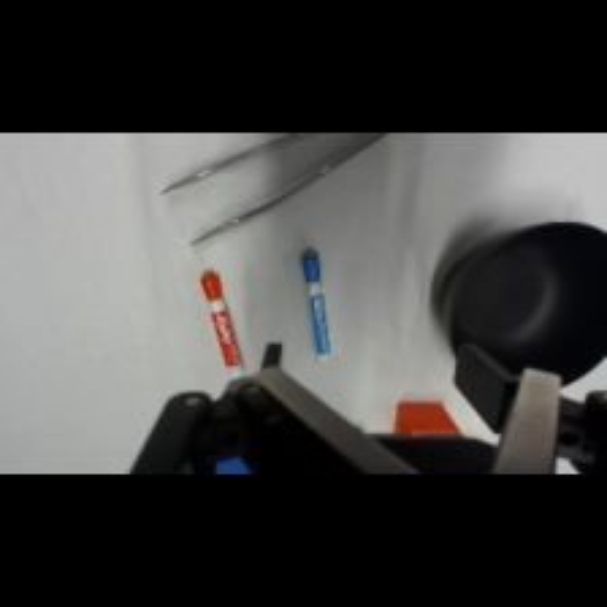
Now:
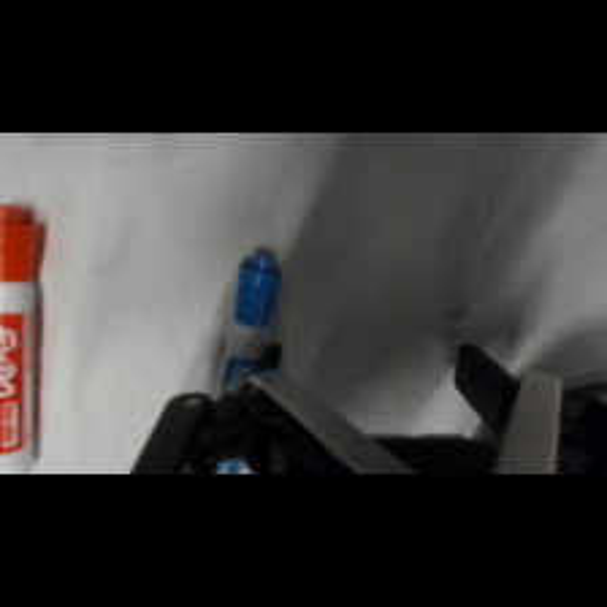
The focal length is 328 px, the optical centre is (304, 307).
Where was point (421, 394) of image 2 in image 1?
[394, 285]
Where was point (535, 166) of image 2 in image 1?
[400, 168]
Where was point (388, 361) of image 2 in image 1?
[372, 276]
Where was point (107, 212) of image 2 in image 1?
[238, 260]
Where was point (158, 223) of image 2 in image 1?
[257, 257]
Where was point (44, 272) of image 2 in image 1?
[224, 291]
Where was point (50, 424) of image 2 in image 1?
[244, 351]
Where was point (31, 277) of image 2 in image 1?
[221, 295]
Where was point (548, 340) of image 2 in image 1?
[446, 238]
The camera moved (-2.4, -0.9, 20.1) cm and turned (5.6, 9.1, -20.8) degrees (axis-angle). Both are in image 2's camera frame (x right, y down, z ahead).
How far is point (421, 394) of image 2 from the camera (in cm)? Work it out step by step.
Match in image 1: (394, 285)
Lens distortion: small
Corrected for the turn = (394, 285) rotated by (-5.6, -9.1, 20.8) degrees = (337, 340)
Parallax in x = 337 - 421 = -84 px
Pixels from centre = 337 - 304 = 33 px
Depth = (focal length · move right - pixels from centre · move ahead) / parallax = (328 · (-2.4) - 33 · 20.1) / (-84) = (-787.2 - 663.3) / (-84) = -1450.5 / (-84) = 17.3 cm
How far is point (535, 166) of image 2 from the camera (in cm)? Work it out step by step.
Match in image 1: (400, 168)
Lens distortion: small
Corrected for the turn = (400, 168) rotated by (-5.6, -9.1, 20.8) degrees = (379, 239)
Parallax in x = 379 - 535 = -156 px
Pixels from centre = 379 - 304 = 75 px
Depth = (focal length · move right - pixels from centre · move ahead) / parallax = (328 · (-2.4) - 75 · 20.1) / (-156) = (-787.2 - 1507.5) / (-156) = -2294.7 / (-156) = 14.7 cm
